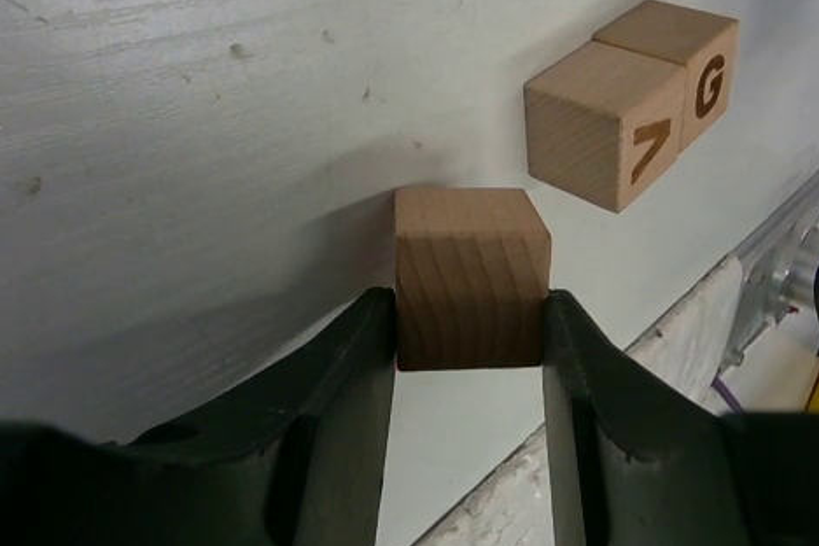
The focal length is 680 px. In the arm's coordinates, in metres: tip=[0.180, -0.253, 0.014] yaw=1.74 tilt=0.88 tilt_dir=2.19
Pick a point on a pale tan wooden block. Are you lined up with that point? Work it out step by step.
Pale tan wooden block: at (471, 245)
Where the gripper would land if it went straight down: (461, 336)
Offset right in the picture ≈ 0.002 m
Offset up in the picture ≈ 0.023 m
Picture right, in the arm's axes = (cos(yaw), sin(yaw)) = (cos(1.74), sin(1.74)) = (-0.168, 0.986)
Picture up, in the arm's axes = (-sin(yaw), cos(yaw)) = (-0.986, -0.168)
Move = offset right × picture right + offset up × picture up = 0.002 × (-0.168, 0.986) + 0.023 × (-0.986, -0.168) = (-0.023, -0.002) m
New position = tip + move = (0.180, -0.253) + (-0.023, -0.002) = (0.157, -0.255) m
Distance to move = √((-0.023)² + (-0.002)²) = 0.023 m
Lined up (within 0.02 m)? 0.023 ≥ 0.02, so no
